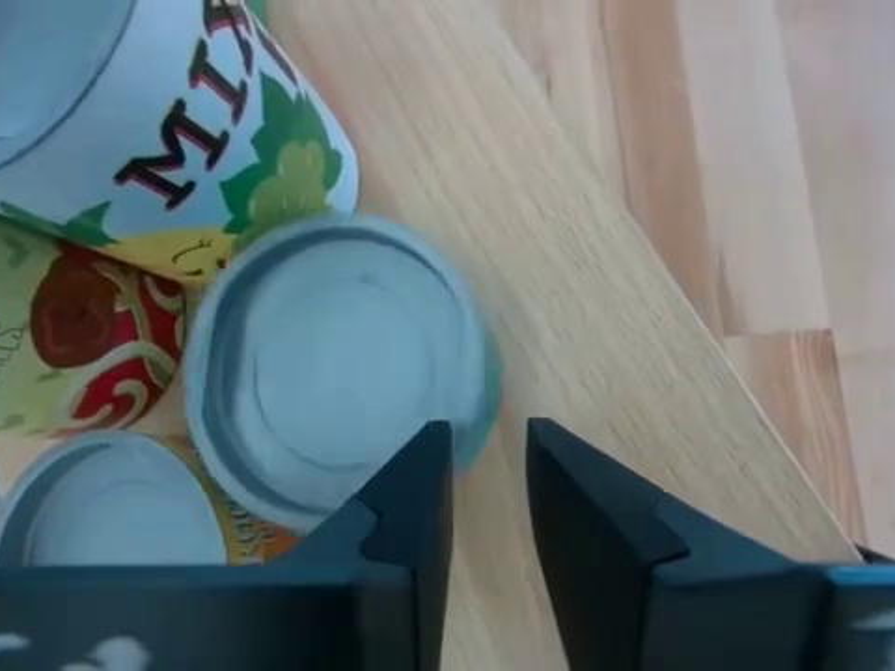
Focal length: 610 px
**Question:** hand lined up w/ the teal can @ (x=336, y=381) to within 0.5 inches? Return a boolean.
**Answer:** false

**Question:** Along the gripper's pointing direction, would the teal can @ (x=336, y=381) lie beyond a 0.3 inches advance? Return a boolean.
**Answer:** true

